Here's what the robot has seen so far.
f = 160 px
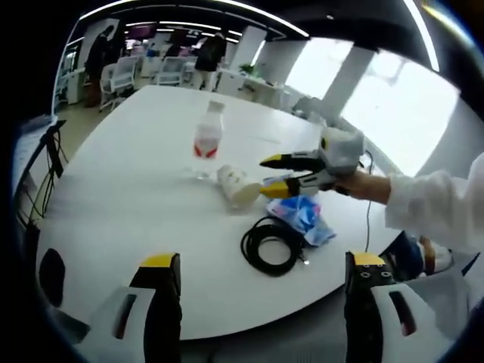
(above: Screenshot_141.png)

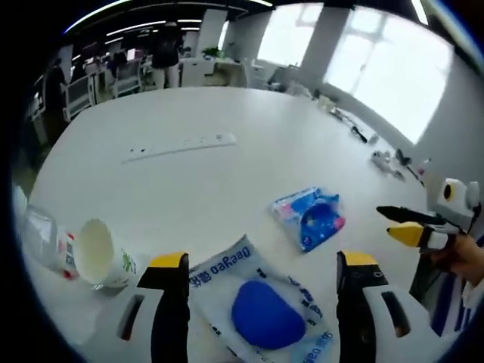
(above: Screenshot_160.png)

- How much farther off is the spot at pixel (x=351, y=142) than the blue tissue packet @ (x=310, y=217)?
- 40.8 cm
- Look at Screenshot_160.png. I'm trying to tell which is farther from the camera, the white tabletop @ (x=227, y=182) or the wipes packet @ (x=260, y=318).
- The white tabletop
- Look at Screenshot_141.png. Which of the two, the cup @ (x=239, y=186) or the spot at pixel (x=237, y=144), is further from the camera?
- The spot at pixel (x=237, y=144)
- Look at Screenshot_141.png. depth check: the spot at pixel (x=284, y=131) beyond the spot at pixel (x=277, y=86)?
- No
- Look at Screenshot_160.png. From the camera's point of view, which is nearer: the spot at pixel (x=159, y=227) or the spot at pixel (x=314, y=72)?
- The spot at pixel (x=159, y=227)
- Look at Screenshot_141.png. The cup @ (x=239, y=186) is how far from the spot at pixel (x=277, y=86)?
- 358.6 cm
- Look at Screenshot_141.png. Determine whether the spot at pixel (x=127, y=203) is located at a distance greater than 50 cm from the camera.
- No
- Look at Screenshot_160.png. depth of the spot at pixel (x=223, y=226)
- 24.0 cm
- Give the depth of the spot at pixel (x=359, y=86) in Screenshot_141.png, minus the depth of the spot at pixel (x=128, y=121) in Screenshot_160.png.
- 162.7 cm
